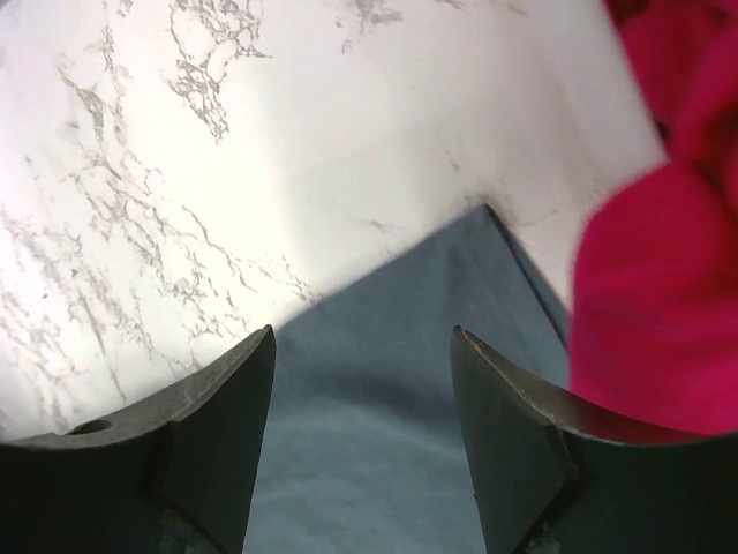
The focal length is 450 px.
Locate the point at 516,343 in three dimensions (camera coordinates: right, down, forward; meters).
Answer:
(0.075, 0.033, 0.226)

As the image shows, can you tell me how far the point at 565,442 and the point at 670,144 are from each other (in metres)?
0.181

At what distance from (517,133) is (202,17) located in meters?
0.183

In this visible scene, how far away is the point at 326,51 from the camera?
23.0cm

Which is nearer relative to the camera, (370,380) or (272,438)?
(370,380)

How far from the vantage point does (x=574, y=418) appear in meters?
0.077

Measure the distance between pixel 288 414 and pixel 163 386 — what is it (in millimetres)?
95

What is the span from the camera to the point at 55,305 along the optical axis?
323mm

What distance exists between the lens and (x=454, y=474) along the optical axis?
0.249 m

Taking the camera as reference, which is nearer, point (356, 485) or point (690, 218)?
point (690, 218)

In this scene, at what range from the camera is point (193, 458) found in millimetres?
80

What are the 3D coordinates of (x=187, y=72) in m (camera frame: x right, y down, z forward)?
(-0.103, -0.118, 0.257)

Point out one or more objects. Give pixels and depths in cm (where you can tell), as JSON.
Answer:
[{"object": "red cloth", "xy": [657, 290]}, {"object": "blue cloth", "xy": [369, 463], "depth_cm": 26.4}]

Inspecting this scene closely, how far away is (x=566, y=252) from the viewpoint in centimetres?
21.2

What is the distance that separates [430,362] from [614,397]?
0.287 feet

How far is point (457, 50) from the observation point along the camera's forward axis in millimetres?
211

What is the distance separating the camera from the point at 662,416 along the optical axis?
192mm

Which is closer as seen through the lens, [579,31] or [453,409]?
[579,31]
